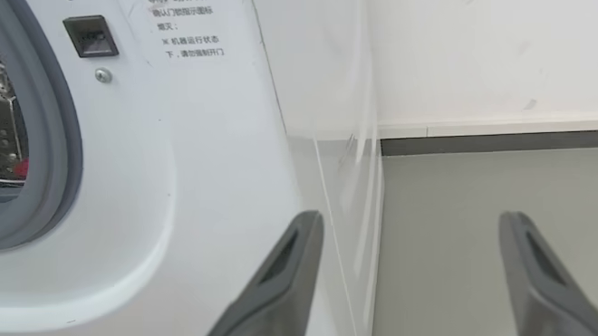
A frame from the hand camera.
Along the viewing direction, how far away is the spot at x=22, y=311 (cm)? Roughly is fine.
46cm, roughly.

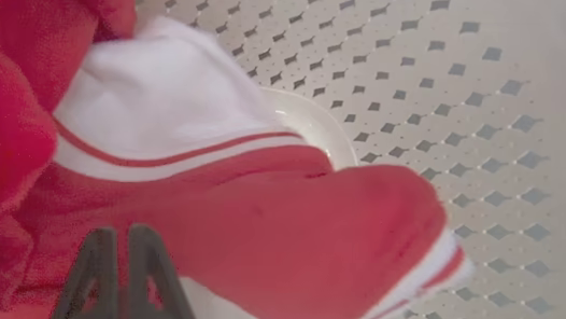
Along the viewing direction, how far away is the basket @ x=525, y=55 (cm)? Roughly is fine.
21cm, roughly.

